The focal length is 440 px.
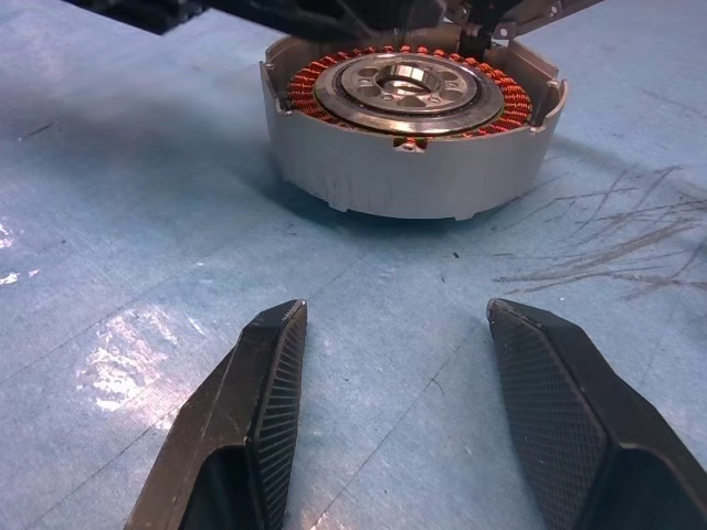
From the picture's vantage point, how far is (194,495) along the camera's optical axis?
57mm

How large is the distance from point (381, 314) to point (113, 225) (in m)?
0.09

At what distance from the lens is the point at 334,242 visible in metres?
0.13

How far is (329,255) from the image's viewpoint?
0.412ft

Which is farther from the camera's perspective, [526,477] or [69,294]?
[69,294]

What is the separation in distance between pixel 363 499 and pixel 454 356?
0.04m

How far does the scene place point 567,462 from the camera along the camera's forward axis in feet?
0.23

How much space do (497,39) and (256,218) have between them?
0.362 feet

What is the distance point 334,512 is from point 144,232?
95 millimetres

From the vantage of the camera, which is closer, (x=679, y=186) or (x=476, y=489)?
(x=476, y=489)

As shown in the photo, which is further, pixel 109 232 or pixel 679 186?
pixel 679 186

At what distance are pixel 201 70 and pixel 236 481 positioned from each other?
19.8 centimetres

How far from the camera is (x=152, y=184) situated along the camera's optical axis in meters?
0.14

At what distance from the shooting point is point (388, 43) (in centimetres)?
16.8

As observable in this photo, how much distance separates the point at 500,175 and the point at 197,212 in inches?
3.58

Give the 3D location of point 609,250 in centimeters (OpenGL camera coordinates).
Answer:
(8.0, 0.4, -13.2)

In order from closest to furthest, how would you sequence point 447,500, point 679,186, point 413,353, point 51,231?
point 447,500 → point 413,353 → point 51,231 → point 679,186

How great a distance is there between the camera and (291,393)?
0.09 metres

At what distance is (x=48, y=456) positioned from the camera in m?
0.09

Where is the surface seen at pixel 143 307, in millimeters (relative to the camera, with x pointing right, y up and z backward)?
(-52, -11, -111)

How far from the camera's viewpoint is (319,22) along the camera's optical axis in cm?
11.0

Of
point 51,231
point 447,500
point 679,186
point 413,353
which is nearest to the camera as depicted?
point 447,500

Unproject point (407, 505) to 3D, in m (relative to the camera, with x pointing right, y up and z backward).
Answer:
(0.011, -0.045, -0.082)
